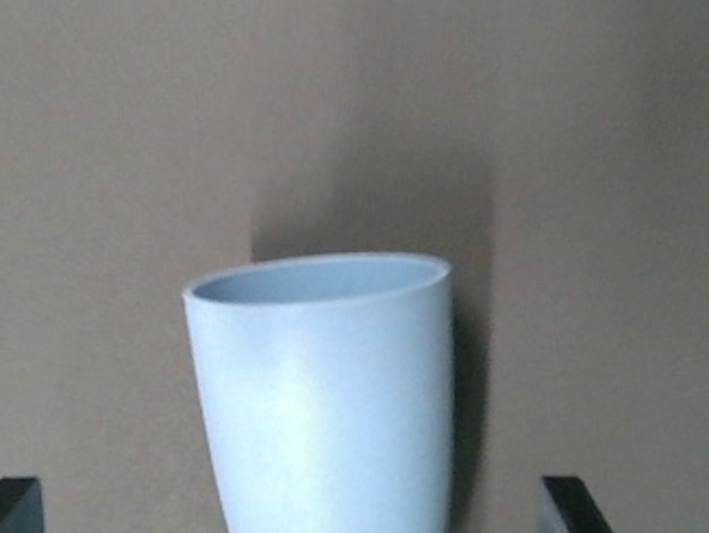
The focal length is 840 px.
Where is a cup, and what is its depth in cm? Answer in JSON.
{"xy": [320, 353], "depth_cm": 21.2}
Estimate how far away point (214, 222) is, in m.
0.288
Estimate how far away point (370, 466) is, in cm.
22.2
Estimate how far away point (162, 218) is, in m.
0.290
